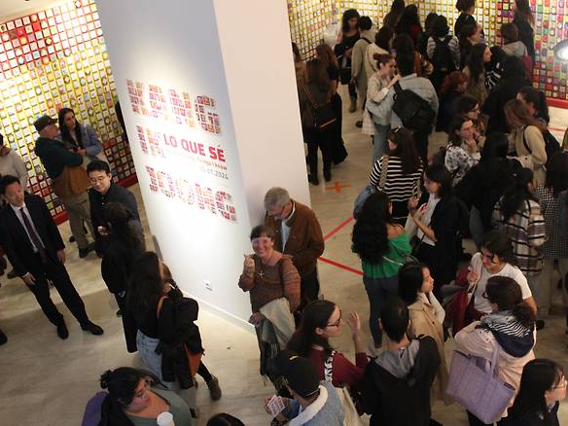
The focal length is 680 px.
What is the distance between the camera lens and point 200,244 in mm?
6517

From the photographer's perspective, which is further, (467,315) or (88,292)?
(88,292)

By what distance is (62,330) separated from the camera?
7029mm

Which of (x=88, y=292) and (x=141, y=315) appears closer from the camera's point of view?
(x=141, y=315)

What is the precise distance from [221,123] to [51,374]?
3.05 metres

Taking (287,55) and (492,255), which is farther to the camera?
(287,55)

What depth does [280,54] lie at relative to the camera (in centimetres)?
559

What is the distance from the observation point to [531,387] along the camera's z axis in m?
3.72

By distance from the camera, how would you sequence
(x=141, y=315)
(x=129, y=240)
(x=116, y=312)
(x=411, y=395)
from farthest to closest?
(x=116, y=312)
(x=129, y=240)
(x=141, y=315)
(x=411, y=395)

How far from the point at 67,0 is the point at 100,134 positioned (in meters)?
1.82

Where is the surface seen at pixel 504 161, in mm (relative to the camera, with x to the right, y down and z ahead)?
(1871, -434, 5779)

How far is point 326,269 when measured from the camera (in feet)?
24.0

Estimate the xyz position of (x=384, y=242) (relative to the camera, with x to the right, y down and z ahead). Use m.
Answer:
(0.76, 0.22, 5.15)

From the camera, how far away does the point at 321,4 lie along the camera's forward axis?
12.5 meters

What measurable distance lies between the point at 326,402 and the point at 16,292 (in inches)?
213

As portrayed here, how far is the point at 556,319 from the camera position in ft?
20.0

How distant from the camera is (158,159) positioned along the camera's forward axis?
645 cm

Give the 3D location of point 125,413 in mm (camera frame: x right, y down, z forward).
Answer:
(-921, 1170, 3956)

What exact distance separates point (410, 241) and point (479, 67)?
3172 mm

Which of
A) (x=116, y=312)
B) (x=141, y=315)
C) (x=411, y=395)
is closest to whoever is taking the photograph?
(x=411, y=395)

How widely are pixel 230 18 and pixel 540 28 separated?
21.8 ft

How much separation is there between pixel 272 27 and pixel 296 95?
25.6 inches

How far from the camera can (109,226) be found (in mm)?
6035
